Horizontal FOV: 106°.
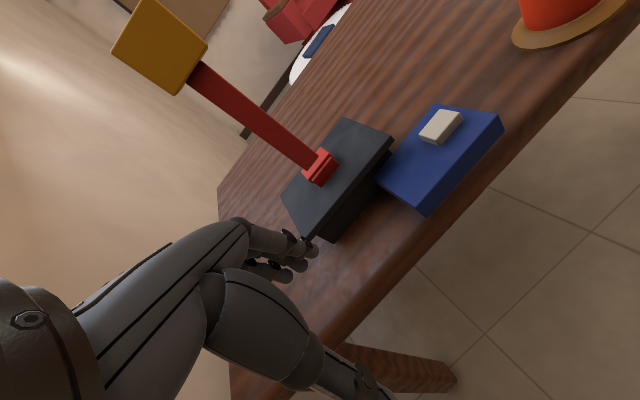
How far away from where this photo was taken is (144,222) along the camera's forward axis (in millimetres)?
899

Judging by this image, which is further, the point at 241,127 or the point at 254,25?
the point at 241,127

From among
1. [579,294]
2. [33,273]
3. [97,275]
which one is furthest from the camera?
[579,294]

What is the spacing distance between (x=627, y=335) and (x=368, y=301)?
0.80 metres

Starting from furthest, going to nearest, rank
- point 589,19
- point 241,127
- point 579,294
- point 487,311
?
point 241,127 → point 487,311 → point 579,294 → point 589,19

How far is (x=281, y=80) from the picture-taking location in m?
3.94

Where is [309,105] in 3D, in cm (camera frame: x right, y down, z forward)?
(-3.1, -28.1, 72.7)

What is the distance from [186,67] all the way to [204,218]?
3.632 ft

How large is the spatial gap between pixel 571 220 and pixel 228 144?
3.00 m

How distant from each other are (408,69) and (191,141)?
81.43 inches

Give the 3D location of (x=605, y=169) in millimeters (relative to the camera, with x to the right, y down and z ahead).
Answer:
(919, -98, 786)

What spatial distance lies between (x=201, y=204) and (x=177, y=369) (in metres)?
1.38

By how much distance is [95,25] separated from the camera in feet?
9.79

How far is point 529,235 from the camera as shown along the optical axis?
0.84 metres

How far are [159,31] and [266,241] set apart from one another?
196mm

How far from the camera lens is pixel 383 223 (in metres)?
0.33

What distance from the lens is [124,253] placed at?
73.4 centimetres

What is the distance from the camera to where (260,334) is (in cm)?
7.2

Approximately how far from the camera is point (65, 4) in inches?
111.13

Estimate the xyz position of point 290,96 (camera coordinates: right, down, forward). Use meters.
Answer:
(-0.109, -0.382, 0.902)

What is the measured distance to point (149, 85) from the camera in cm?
273.7

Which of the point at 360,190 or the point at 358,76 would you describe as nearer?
the point at 360,190

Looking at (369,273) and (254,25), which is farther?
(254,25)
